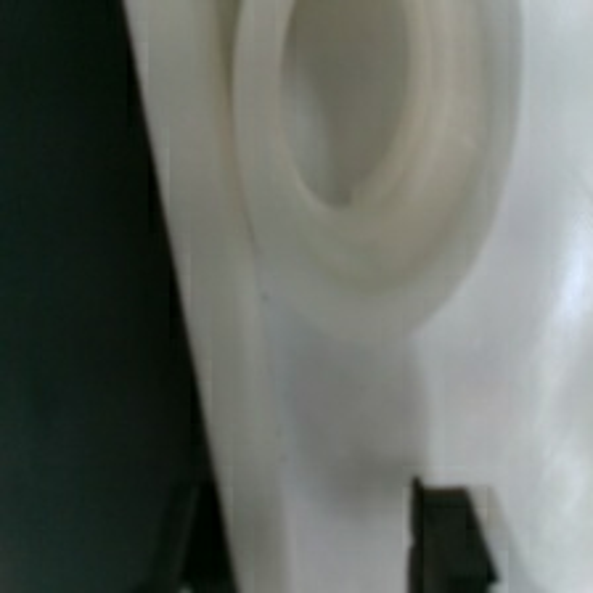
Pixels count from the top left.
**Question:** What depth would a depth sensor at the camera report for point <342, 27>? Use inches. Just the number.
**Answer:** 2.9

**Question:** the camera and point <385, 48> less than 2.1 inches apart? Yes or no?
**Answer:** No

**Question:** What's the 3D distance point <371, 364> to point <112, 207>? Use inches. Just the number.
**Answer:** 2.2

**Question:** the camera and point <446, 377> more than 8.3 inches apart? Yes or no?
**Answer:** No

